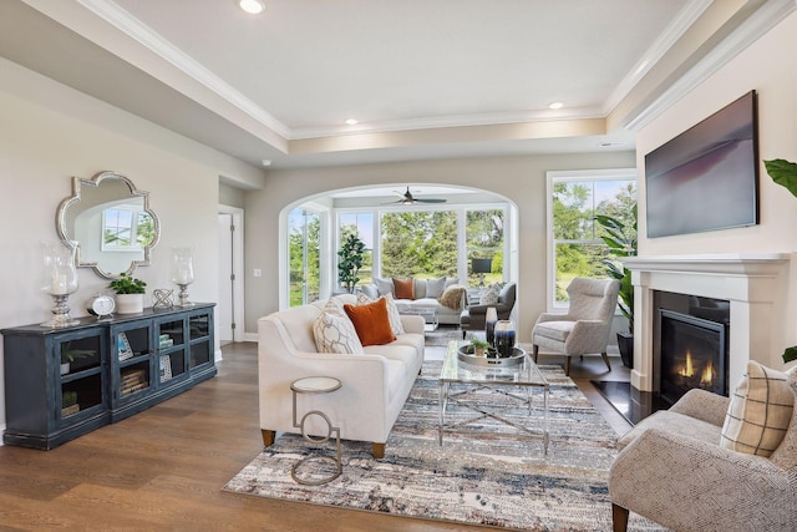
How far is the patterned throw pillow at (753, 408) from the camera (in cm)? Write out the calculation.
Edges: (772, 369), (747, 454)
Actual size ≈ 31.6 cm
Size in pixels = √((772 - 747)² + (454 - 369)²) = 89 px
Focal length ≈ 390 px
Depth = focal length · actual size / size in pixels = 390 · 31.6 / 89 = 138.5 cm
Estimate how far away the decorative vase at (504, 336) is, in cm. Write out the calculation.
Edges: (504, 320), (504, 357)
Actual size ≈ 28.2 cm
Size in pixels = 357 - 320 = 37 px
Depth = focal length · actual size / size in pixels = 390 · 28.2 / 37 = 297.2 cm
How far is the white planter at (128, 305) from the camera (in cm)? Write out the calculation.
Edges: (115, 303), (144, 303)
Actual size ≈ 25.0 cm
Size in pixels = 144 - 115 = 29 px
Depth = focal length · actual size / size in pixels = 390 · 25.0 / 29 = 336.2 cm
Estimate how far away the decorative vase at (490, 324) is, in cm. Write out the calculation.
Edges: (492, 306), (490, 346)
Actual size ≈ 32.4 cm
Size in pixels = √((492 - 490)² + (346 - 306)²) = 40 px
Depth = focal length · actual size / size in pixels = 390 · 32.4 / 40 = 315.9 cm
